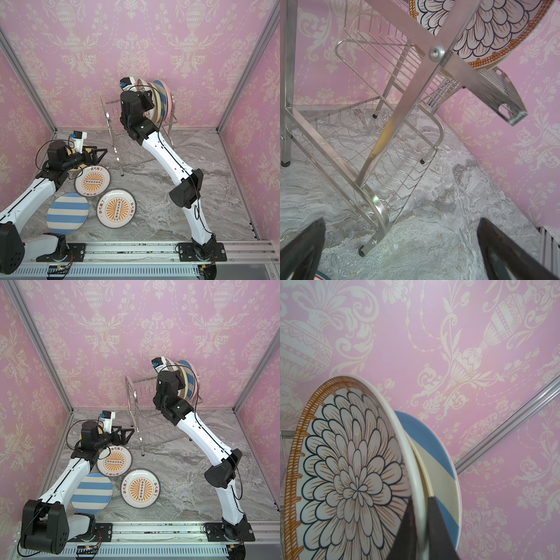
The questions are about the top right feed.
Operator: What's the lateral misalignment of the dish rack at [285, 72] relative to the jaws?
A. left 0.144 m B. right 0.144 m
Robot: A
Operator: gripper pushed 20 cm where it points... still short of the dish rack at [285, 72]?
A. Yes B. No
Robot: B
